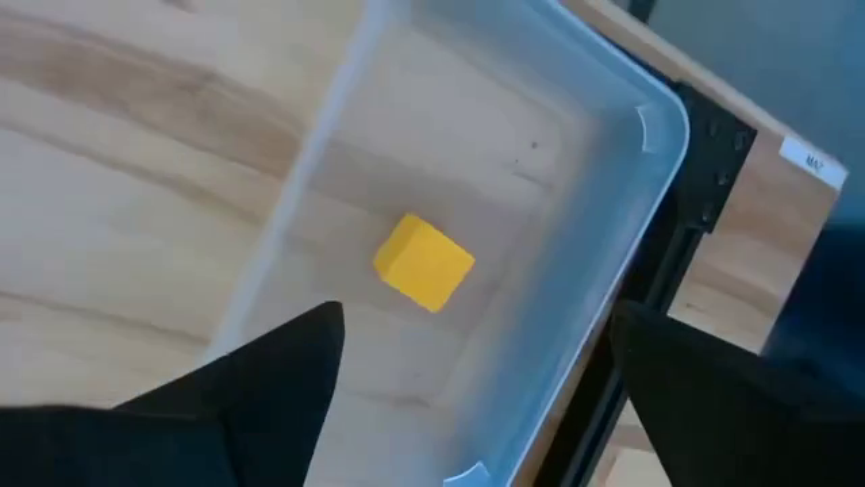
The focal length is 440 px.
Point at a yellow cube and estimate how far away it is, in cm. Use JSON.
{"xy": [422, 264], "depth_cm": 18.3}
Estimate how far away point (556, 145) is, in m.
0.225
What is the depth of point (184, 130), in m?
0.174
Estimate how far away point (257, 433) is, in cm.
6.7
